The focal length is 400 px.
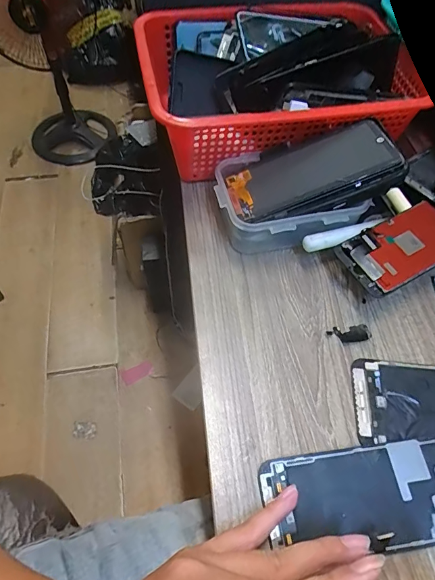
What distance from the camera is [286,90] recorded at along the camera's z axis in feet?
1.220

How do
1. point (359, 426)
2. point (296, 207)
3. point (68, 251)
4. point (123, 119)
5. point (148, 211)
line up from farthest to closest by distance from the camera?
point (68, 251) → point (123, 119) → point (148, 211) → point (296, 207) → point (359, 426)

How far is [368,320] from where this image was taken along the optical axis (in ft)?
1.207

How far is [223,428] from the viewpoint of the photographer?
0.314 meters

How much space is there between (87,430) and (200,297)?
788mm

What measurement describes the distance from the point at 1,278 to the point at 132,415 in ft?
1.956

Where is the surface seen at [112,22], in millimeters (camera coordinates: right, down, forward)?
(-370, -941, 1420)

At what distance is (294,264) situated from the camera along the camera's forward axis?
1.303 ft

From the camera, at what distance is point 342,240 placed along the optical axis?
0.378 m

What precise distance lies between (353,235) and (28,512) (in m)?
0.505

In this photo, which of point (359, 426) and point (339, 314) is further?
point (339, 314)

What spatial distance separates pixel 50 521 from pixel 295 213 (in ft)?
1.574

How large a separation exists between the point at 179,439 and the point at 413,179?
0.822 metres

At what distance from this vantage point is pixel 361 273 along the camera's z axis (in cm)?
35.7

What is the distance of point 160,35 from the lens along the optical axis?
1.488 feet

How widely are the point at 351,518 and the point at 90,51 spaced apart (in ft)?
5.030

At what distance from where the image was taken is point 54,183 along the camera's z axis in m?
1.436

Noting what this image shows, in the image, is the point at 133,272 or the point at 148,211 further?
the point at 133,272

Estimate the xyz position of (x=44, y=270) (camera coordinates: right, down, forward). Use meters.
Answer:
(-0.531, -0.061, 1.240)

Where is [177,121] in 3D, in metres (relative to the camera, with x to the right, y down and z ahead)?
(-0.036, -0.152, 0.364)

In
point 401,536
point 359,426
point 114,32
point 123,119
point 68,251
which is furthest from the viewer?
point 114,32

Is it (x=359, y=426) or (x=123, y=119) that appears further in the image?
(x=123, y=119)

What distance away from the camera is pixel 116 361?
3.625ft
